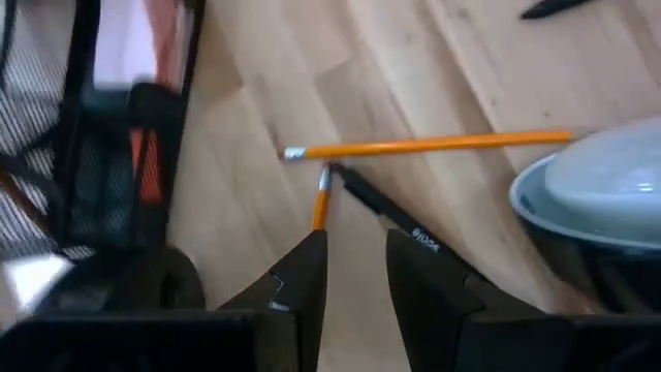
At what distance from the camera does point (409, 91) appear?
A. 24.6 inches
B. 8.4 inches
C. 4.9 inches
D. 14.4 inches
B. 8.4 inches
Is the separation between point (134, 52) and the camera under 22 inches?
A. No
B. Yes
B. Yes
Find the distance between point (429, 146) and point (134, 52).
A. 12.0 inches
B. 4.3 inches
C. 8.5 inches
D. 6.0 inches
C. 8.5 inches
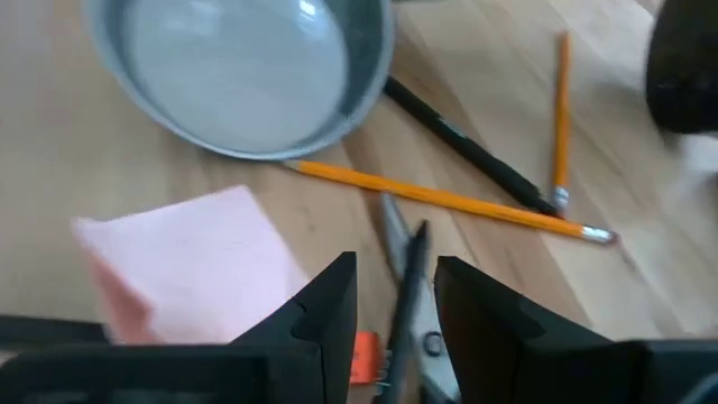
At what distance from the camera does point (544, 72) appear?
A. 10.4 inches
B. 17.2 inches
A. 10.4 inches
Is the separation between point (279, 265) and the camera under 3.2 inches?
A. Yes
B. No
B. No
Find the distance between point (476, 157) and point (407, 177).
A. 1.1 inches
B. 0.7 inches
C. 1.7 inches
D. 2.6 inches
C. 1.7 inches
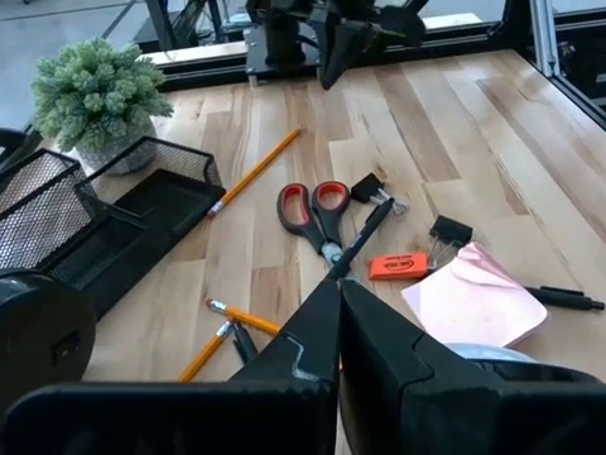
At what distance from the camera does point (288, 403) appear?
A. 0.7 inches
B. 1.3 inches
B. 1.3 inches
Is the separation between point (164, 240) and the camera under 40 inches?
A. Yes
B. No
A. Yes
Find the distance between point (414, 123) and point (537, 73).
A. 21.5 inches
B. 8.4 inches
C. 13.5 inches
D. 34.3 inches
B. 8.4 inches
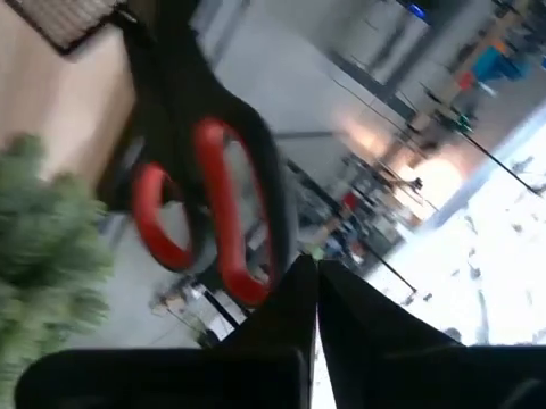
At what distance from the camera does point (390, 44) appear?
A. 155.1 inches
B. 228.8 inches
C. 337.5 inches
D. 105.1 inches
D. 105.1 inches
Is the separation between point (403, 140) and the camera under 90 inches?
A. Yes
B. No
B. No
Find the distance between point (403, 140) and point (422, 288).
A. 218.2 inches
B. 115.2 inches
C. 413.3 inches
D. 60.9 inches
D. 60.9 inches
